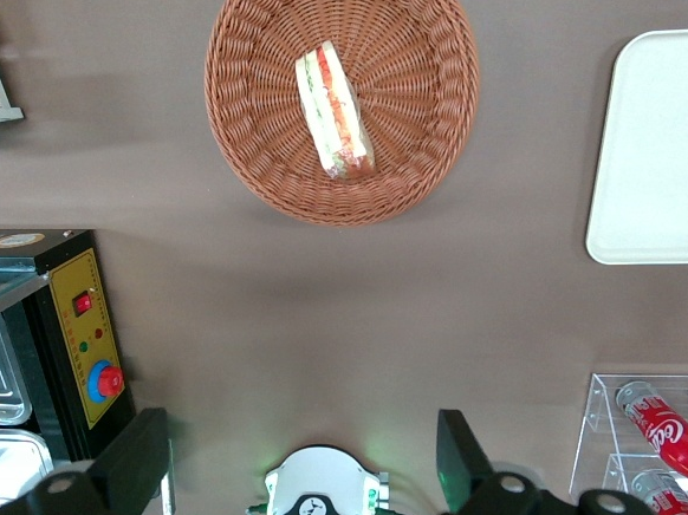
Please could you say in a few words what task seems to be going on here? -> Possibly handling or serving food and drinks.
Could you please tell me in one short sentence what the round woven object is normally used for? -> It is a basket, normally used for holding or serving food and other small items.
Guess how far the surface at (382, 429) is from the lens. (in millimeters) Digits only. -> 705
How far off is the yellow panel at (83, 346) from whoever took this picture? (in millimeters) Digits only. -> 590
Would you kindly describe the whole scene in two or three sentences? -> A wrapped sandwich lies in a round wicker basket on a grey-brown surface, with a white tray to the right. At the lower left is a black machine with a yellow panel carrying a red knob and a red switch, and at the lower right a clear holder contains red-labelled bottles. Dark gripper fingers and a white rounded device show along the bottom edge.
